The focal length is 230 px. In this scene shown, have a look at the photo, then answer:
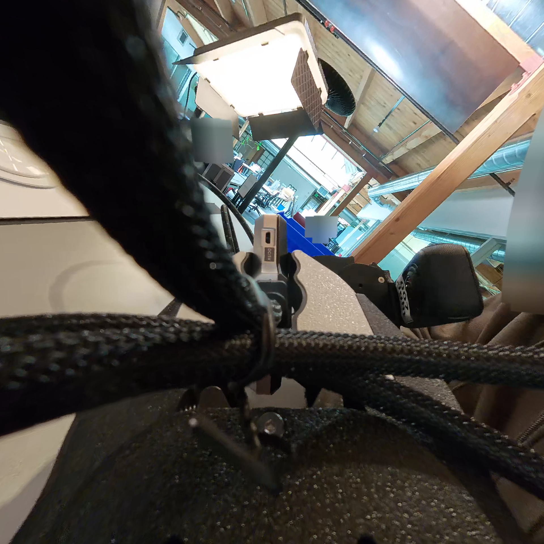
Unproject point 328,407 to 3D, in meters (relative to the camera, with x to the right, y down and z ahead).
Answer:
(0.014, 0.033, 0.056)

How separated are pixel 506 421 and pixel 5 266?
49.6 centimetres

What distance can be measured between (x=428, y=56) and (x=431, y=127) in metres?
2.06

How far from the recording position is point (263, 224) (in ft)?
0.40

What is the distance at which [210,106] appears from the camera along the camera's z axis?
57.7cm

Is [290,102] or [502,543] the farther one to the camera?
[290,102]

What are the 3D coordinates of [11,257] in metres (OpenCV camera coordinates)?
(-0.194, -0.010, 0.169)

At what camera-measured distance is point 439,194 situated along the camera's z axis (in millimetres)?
1649

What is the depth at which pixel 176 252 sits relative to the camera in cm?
4.1

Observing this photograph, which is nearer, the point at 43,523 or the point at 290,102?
the point at 43,523

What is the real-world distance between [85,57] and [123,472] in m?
0.07

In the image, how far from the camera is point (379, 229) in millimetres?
1848

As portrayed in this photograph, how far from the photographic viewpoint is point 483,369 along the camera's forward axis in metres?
0.05

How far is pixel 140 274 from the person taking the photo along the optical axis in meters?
0.25

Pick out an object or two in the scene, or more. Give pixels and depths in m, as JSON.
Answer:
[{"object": "lamp panel", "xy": [250, 73], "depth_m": 0.516}, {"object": "wooden beam", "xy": [441, 182], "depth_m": 1.624}]

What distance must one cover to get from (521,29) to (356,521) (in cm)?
210.2

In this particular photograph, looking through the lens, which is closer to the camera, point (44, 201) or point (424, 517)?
point (424, 517)

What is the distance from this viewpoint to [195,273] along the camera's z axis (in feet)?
0.15
